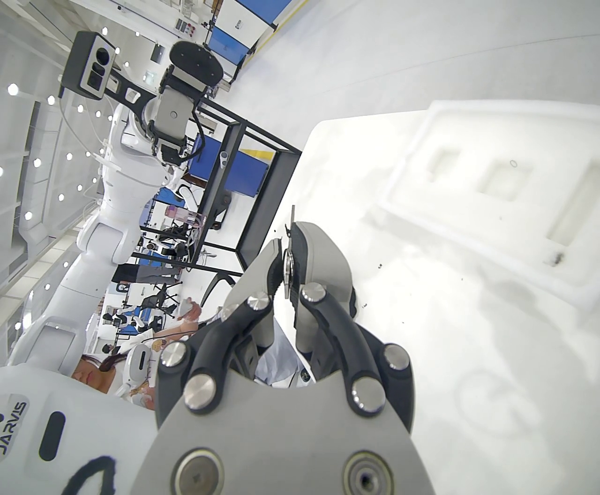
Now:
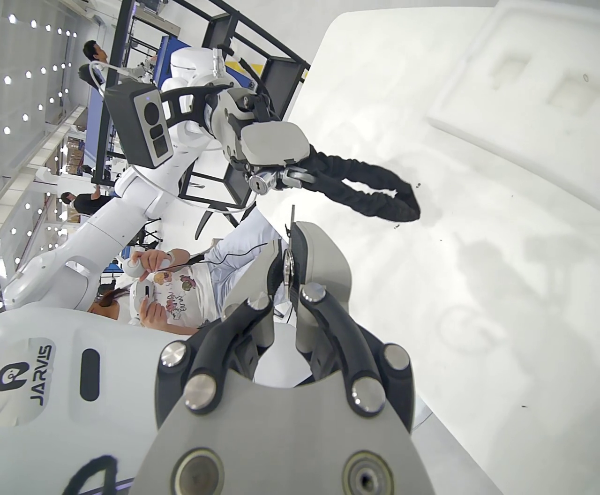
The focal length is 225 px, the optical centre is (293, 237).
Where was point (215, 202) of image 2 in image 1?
[224, 272]
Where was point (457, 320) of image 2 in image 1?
[422, 413]
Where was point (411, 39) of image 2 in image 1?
[369, 141]
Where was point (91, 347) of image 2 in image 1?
[60, 410]
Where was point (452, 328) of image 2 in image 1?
[418, 423]
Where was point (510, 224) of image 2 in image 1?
[462, 307]
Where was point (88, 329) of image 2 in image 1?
[61, 393]
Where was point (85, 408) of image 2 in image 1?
[40, 466]
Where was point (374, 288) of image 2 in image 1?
hidden
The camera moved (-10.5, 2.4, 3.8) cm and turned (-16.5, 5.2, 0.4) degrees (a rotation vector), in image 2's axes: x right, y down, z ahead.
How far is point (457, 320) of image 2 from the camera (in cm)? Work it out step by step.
Same point in image 1: (422, 413)
Lens distortion: too large to triangulate
Estimated depth: about 34.3 cm
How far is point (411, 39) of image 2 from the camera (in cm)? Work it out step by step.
Same point in image 1: (369, 141)
Lens distortion: too large to triangulate
Estimated depth: about 42.8 cm
